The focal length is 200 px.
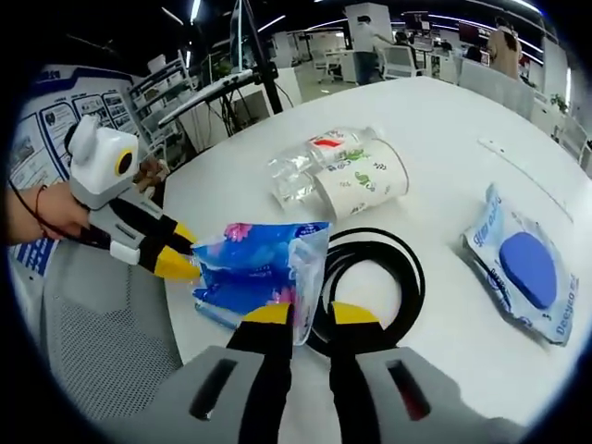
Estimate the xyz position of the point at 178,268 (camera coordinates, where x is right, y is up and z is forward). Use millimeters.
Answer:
(-120, -50, 151)

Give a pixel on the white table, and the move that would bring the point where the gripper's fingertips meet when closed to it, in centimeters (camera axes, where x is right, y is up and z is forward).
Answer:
[445,102], offset (41.4, 40.2, 27.9)

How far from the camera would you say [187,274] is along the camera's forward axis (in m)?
0.16

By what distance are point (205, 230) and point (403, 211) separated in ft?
0.83

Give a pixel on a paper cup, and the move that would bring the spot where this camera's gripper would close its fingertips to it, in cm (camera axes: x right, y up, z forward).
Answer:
(364, 180), offset (4.1, 8.7, 4.2)

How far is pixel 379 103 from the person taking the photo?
1.400 ft

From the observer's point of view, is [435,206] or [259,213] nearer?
[435,206]

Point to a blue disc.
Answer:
(523, 268)

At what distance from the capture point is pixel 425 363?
0.141 ft

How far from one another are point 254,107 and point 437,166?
186.0 centimetres

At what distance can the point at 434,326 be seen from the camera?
0.11 meters

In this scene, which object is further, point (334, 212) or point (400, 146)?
point (400, 146)

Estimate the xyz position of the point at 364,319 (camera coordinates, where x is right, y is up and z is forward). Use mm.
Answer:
(28, -50, 81)

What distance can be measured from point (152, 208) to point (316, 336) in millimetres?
216

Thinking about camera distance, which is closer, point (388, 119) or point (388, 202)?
point (388, 202)

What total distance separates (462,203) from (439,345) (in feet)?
0.55

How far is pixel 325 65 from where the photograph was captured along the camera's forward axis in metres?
3.69

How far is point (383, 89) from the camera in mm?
525

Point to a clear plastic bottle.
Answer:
(305,163)

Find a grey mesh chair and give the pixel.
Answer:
(101, 323)

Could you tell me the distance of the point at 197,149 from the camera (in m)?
1.48

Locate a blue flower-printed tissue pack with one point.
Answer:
[254, 268]

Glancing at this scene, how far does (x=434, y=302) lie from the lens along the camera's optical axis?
0.421ft
